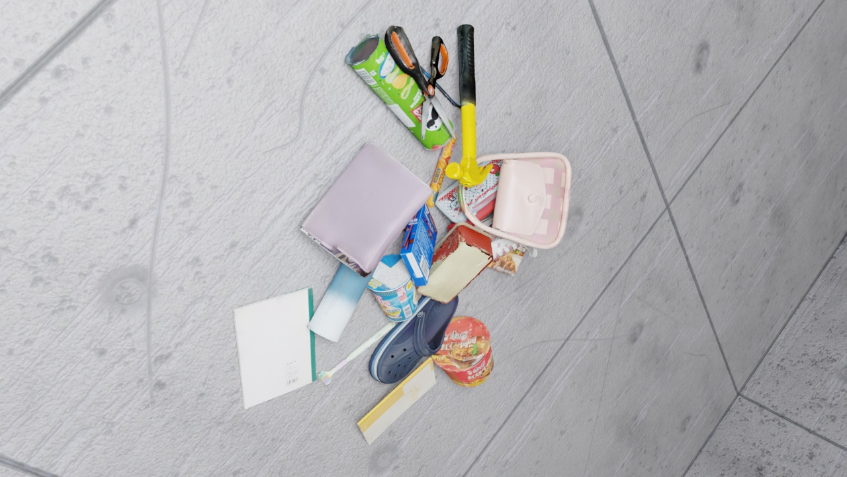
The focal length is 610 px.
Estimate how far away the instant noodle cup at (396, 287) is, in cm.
119.2
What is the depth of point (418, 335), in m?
1.230
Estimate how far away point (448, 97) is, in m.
1.152
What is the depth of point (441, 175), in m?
1.192
